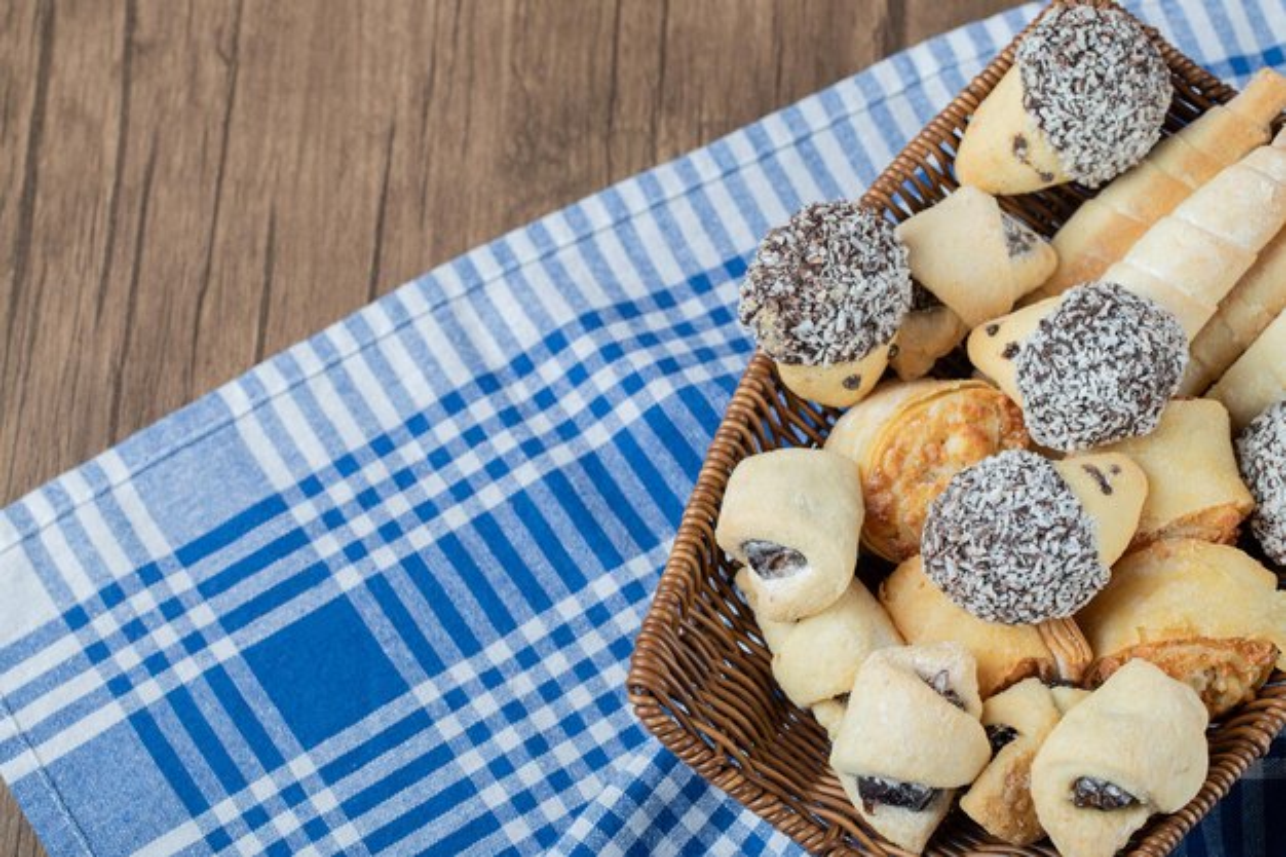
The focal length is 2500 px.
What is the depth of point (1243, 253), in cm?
70.0
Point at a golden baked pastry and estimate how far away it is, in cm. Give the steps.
Pixel: (919, 451)
Edges: (863, 523), (989, 385)
Apparent size = sqrt((989 - 863)**2 + (523 - 385)**2) = 187 px
Physical size ~ 5.2 cm
Distance = focal length * physical size / apparent size = 2500 * 5.2 / 187 = 69.5 cm
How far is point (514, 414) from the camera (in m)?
0.868
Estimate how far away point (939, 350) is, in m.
0.728
